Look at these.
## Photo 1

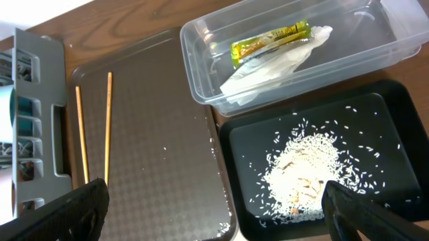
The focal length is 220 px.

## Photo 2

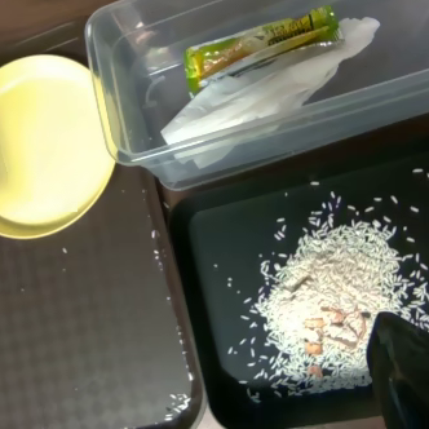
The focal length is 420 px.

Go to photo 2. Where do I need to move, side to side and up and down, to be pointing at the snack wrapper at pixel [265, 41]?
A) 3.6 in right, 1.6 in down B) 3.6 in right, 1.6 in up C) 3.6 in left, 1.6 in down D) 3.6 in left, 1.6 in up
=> B
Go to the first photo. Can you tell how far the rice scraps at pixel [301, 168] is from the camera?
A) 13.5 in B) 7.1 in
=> A
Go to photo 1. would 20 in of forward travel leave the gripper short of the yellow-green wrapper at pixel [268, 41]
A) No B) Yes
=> A
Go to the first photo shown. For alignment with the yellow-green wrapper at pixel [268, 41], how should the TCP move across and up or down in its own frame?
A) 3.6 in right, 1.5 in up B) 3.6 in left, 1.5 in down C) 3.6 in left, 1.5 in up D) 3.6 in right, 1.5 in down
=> A
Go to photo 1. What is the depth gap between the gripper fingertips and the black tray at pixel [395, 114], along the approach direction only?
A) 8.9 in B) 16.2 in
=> A
